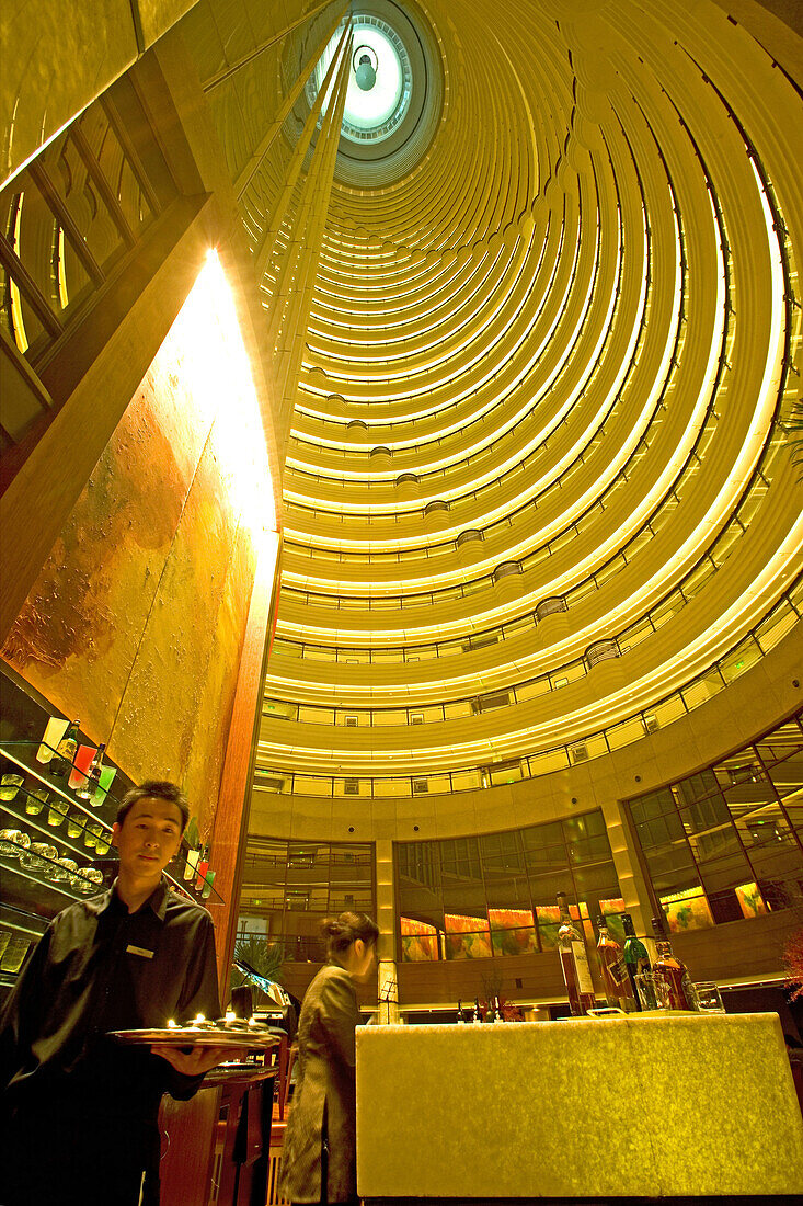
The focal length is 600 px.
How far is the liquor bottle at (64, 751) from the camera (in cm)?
272.1
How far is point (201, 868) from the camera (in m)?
4.156
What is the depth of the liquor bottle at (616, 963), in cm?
218.4
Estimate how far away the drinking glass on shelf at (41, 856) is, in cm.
284.9
